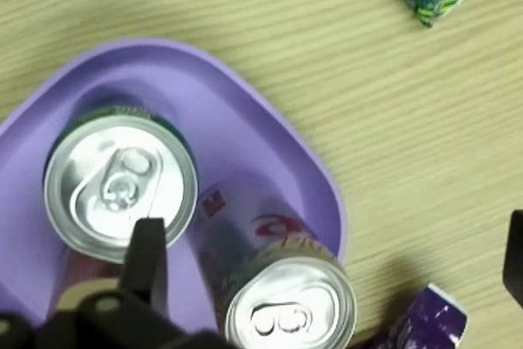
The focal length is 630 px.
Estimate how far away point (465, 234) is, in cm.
38.1
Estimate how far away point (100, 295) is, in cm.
11.7
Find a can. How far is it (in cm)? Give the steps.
Location: (275, 276)
Opposite edges: (217, 320), (315, 236)
Span in pixels = √((315 − 217)² + (320 − 236)²) = 129 px
Actual span ≈ 5.3 cm
Distance = focal length × actual span / span in pixels = 630 × 5.3 / 129 = 25.9 cm
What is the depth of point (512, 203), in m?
0.379
